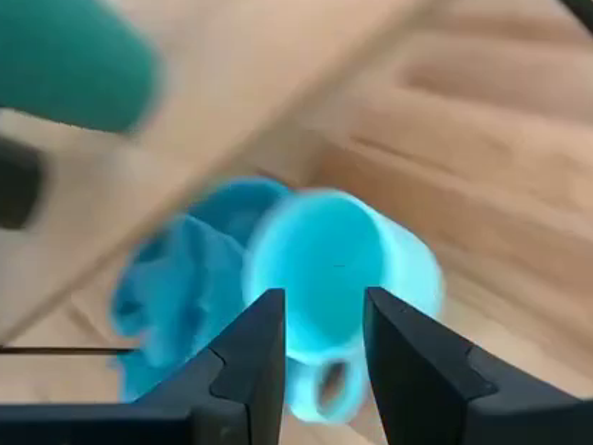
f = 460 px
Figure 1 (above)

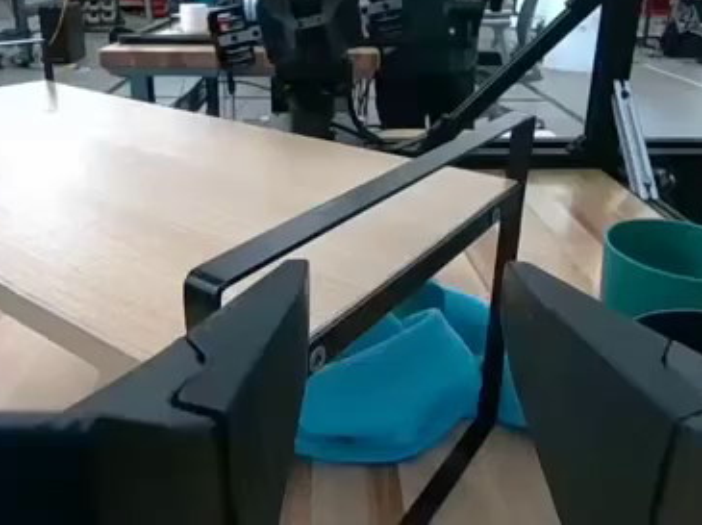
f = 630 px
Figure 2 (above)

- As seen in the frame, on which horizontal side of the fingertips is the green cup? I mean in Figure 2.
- Right
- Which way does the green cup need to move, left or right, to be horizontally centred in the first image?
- Right
